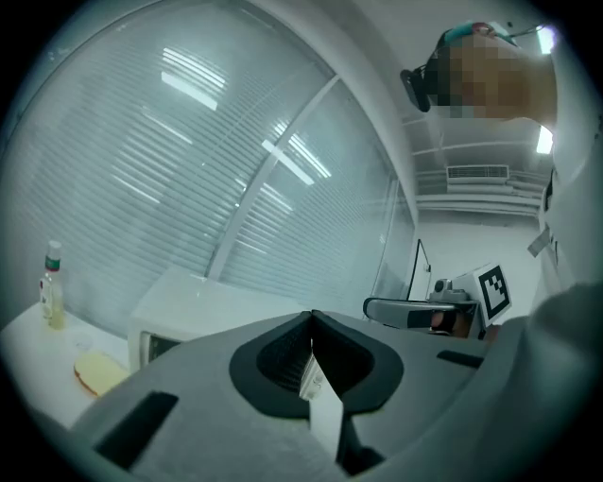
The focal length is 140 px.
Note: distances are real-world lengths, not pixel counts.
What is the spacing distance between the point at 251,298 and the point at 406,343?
1.265 feet

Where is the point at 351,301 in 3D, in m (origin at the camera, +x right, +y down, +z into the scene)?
(0.325, 0.403, 0.869)

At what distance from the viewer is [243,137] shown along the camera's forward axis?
39.2 cm

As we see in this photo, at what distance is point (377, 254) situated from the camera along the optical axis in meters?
1.045

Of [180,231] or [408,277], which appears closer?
[180,231]

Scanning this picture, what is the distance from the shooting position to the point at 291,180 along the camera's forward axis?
533 millimetres

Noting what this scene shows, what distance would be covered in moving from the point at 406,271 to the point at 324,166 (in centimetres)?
198.1

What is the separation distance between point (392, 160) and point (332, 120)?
33.08 inches

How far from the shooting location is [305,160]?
562mm

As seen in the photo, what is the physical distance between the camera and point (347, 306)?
0.849 meters

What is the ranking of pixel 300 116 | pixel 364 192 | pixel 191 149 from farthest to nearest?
pixel 364 192
pixel 300 116
pixel 191 149

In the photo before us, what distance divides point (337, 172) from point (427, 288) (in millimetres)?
1930

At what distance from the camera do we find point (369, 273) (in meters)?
0.984

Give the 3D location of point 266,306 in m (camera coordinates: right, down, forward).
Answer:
(-0.094, 0.174, 0.353)

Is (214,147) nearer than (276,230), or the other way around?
(214,147)

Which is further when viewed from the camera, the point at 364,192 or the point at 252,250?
the point at 364,192

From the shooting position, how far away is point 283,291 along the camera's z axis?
1.814 ft

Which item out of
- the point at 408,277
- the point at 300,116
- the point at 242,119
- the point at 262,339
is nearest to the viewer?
the point at 262,339

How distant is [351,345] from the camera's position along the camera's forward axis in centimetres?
6.3

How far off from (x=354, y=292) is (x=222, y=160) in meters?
0.982

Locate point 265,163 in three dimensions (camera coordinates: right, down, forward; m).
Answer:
(-0.125, -0.266, 0.446)

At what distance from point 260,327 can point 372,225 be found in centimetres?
104.4

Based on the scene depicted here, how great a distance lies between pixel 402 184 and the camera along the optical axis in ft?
4.267
